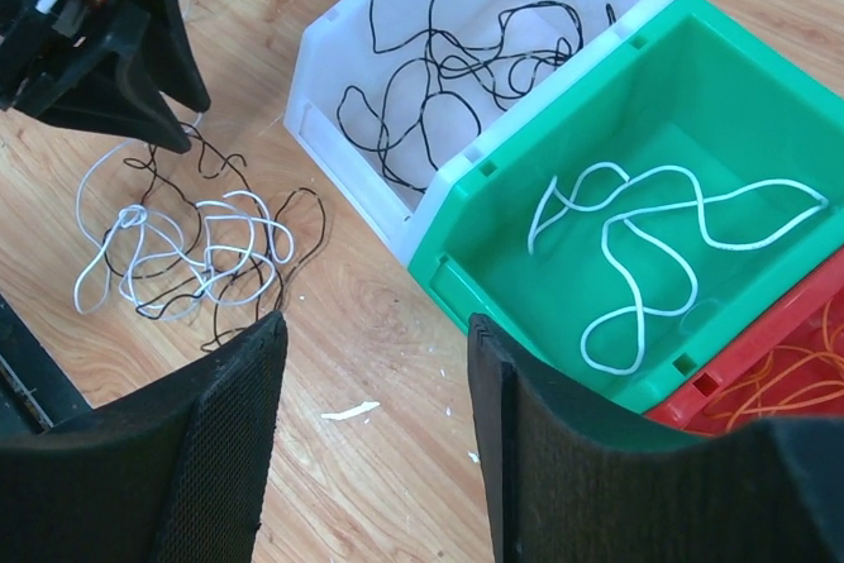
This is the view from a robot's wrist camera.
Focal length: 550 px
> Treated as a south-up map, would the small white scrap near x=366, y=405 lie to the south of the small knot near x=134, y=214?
no
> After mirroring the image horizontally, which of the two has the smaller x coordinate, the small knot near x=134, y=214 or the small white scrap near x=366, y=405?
the small white scrap
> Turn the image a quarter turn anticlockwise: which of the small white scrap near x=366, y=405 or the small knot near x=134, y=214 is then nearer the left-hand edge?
the small knot
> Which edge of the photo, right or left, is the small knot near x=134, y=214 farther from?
right
